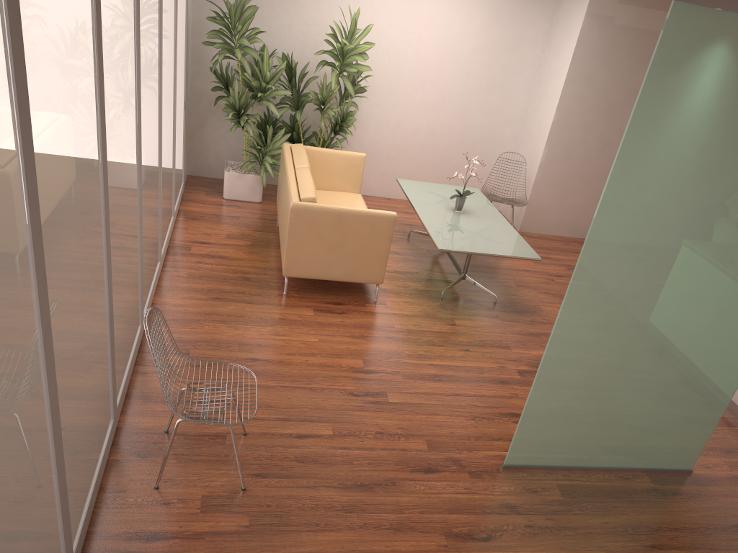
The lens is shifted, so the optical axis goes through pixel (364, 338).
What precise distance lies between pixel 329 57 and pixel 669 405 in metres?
5.29

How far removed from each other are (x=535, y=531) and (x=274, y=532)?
1.41 meters

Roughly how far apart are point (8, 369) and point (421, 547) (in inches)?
85.6

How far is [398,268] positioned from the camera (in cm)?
620

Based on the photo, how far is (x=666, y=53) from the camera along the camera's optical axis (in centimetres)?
270

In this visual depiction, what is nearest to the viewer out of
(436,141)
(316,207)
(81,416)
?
(81,416)

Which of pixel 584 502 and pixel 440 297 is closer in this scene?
pixel 584 502

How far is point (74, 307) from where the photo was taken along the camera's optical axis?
2470mm

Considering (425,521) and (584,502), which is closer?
(425,521)

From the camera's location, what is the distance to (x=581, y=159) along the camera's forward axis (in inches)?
290

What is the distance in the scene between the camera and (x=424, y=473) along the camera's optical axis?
371 centimetres

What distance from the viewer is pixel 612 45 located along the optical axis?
6.74 meters

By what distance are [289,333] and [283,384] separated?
671 millimetres

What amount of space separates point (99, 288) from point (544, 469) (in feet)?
8.97

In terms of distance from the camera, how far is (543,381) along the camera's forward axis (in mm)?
3556

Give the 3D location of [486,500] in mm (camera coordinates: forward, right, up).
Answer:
(3605, 689, -918)

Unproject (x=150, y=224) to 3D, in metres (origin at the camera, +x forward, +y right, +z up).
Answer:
(4.53, -1.52, 0.81)

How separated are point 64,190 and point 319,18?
18.1 feet

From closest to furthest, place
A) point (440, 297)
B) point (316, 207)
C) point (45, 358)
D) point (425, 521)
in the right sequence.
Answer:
point (45, 358)
point (425, 521)
point (316, 207)
point (440, 297)

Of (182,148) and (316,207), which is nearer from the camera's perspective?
(316,207)

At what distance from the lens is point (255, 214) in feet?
22.2

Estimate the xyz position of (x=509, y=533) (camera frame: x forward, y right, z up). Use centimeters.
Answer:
(342, 78, -105)

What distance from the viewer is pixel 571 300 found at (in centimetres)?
329
